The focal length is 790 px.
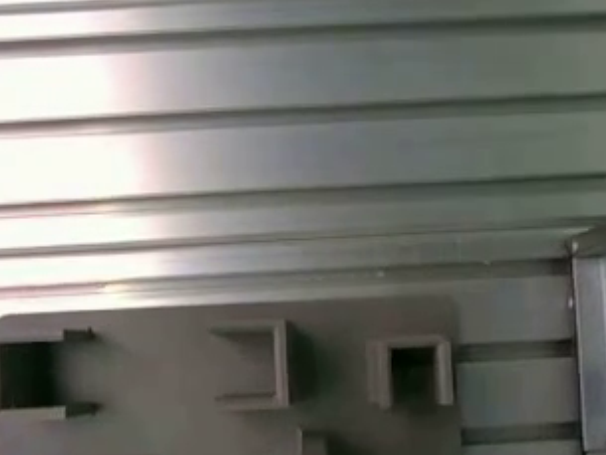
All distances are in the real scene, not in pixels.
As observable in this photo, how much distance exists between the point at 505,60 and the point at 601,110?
52 millimetres

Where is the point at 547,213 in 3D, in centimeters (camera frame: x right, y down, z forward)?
(11.8, -0.6, 37.9)

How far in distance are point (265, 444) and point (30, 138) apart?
184 millimetres

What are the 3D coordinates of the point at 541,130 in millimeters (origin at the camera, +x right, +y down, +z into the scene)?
(116, -47, 385)

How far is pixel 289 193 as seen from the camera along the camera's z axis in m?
0.382

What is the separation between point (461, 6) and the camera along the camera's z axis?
0.394m

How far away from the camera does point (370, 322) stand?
0.366 m

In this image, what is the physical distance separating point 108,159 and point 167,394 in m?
0.116

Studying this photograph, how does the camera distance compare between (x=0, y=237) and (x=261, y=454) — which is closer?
(x=261, y=454)

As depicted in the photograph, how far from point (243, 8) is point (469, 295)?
6.92 inches

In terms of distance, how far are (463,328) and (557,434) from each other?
2.69 inches

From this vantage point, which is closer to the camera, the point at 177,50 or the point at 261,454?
the point at 261,454

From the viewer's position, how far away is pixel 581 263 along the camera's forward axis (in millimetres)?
365

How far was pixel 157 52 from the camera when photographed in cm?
39.3

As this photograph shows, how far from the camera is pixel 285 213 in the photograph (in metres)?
0.381

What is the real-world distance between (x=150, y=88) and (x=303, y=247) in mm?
106

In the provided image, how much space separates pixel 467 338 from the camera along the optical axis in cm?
37.0

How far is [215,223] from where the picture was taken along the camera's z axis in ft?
1.248

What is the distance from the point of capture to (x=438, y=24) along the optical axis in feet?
1.290

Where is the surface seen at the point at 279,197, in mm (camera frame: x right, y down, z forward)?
(-11, -13, 382)
